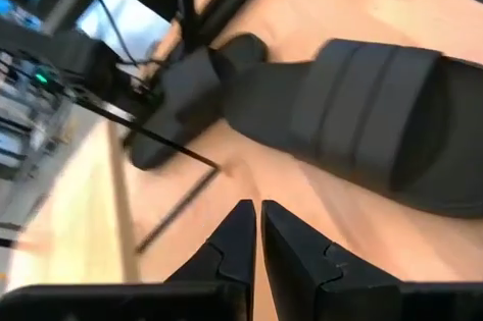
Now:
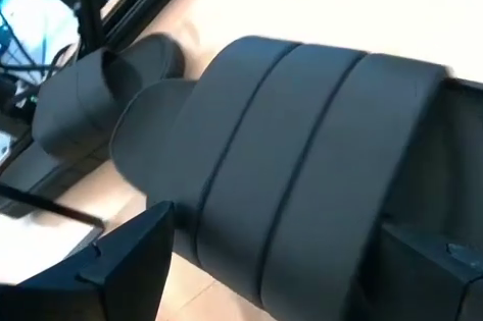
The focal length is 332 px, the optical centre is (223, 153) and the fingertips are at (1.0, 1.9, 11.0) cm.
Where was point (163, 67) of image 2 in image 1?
[255, 57]
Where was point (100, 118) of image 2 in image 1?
[212, 95]
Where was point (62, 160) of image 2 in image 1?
[185, 126]
